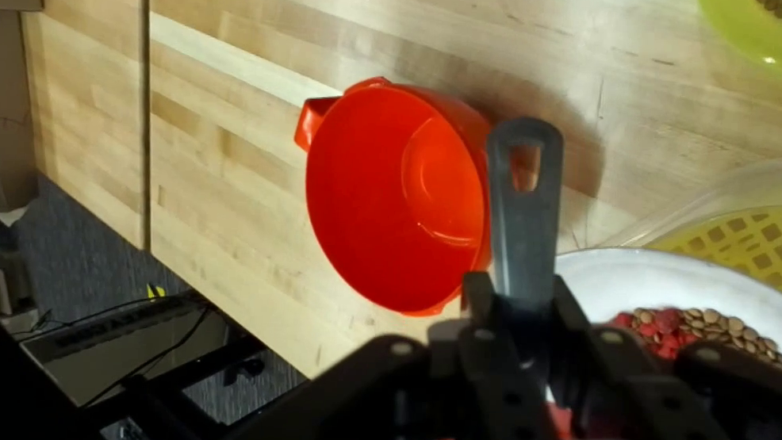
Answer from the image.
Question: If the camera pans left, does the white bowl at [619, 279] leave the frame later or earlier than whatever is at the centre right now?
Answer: earlier

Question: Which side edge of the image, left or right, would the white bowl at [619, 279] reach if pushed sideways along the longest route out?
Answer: left

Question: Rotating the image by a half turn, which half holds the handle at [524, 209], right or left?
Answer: left

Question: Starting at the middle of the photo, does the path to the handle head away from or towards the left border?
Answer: away from

